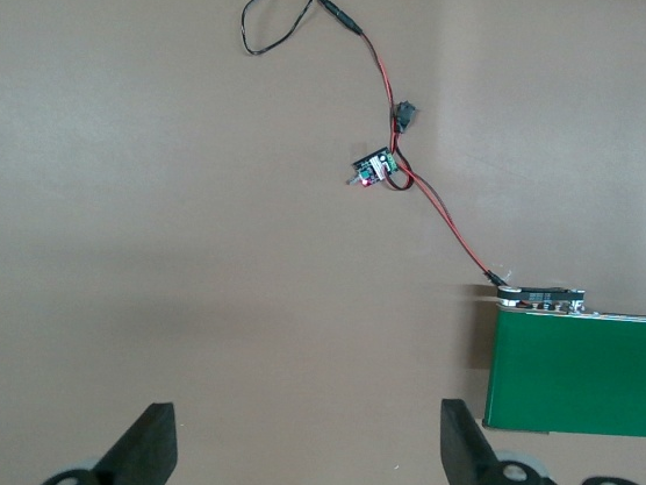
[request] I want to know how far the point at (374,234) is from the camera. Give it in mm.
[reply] 596 millimeters
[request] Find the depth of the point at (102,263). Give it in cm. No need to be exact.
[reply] 60 centimeters
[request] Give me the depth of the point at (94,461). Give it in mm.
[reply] 630 millimeters
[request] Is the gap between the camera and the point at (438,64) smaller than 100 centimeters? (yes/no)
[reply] Yes
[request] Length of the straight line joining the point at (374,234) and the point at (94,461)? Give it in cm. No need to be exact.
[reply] 50 centimeters
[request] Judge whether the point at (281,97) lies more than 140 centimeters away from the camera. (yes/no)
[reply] No
